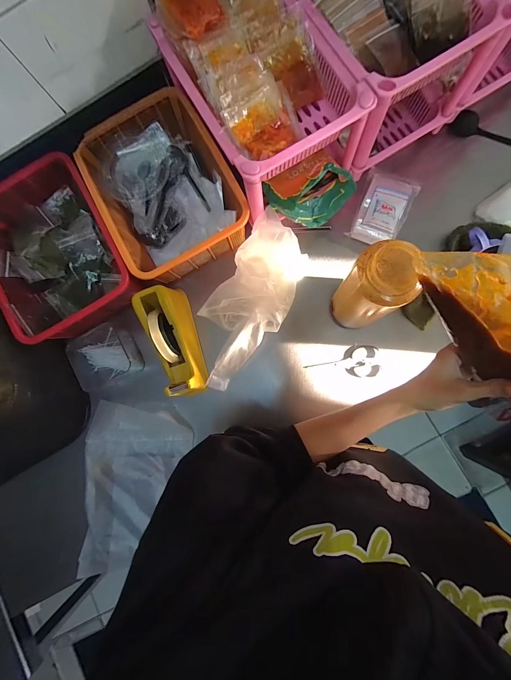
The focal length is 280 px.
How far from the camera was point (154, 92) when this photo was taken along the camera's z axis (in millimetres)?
496

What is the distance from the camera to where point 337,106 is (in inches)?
16.54

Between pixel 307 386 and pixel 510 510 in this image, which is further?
pixel 510 510

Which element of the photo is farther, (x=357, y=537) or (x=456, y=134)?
(x=456, y=134)

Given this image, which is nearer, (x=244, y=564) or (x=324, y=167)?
(x=244, y=564)

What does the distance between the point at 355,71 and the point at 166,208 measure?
351mm

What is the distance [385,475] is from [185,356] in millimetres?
341

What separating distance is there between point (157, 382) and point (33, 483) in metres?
0.311

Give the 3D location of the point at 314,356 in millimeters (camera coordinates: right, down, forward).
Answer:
(110, 30, 522)

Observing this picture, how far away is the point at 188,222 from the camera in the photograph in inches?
20.46

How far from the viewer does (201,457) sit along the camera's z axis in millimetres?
303

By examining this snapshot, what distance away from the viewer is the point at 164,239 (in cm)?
52.9

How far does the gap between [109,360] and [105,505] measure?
0.888ft

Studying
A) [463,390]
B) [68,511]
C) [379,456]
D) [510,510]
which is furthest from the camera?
[510,510]

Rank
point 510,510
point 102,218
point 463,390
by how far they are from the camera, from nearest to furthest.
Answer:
point 463,390, point 102,218, point 510,510

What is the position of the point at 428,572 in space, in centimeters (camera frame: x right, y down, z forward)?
(13.0, 17.5, 21.0)

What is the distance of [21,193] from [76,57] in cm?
24.8

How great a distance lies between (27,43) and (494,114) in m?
0.835

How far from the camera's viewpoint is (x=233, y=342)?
47.9 cm

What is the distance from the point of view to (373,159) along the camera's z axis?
53.0cm

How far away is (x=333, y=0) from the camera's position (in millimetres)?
382

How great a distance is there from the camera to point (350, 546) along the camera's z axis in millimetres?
211

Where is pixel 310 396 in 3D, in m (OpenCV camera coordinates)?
(0.101, 0.105, 0.515)
